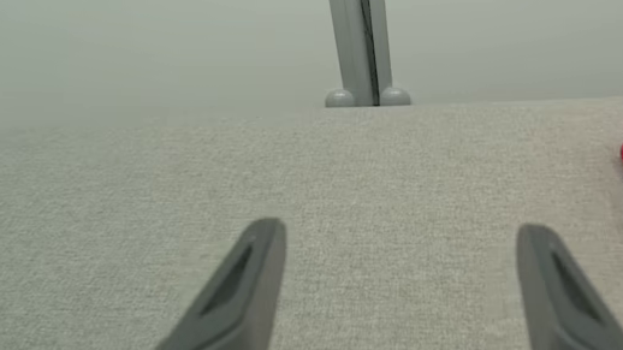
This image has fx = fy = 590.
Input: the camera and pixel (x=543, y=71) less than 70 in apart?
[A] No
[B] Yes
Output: B
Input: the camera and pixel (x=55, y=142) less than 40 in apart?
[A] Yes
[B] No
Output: A
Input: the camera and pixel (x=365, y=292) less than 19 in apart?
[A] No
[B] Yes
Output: B
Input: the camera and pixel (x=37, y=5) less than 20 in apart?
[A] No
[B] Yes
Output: A
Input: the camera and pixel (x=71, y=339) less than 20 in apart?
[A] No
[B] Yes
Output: B
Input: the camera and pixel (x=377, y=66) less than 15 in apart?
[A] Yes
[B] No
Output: B
